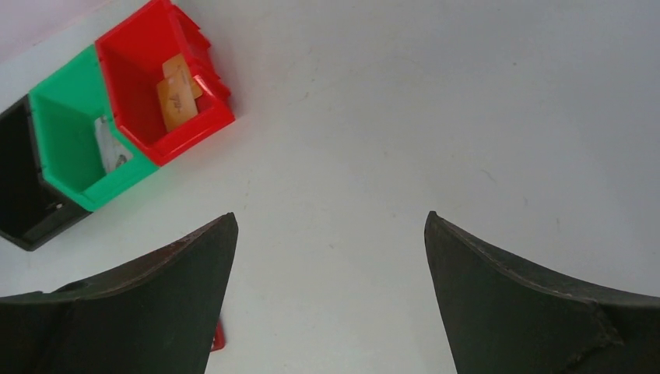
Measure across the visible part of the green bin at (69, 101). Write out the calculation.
True size ≈ 18.5 cm
Opposite edges: (50, 76), (113, 197)
Apparent size = √((113 − 50)² + (197 − 76)²) = 136 px
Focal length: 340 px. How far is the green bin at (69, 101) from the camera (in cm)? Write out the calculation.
Distance = focal length × true size ÷ apparent size = 340 × 18.5 ÷ 136 = 46.2 cm
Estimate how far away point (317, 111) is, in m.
0.407
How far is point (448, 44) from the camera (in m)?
0.373
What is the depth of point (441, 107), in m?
0.362
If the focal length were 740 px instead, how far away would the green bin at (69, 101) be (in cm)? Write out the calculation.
Distance = focal length × true size ÷ apparent size = 740 × 18.5 ÷ 136 = 100.7 cm
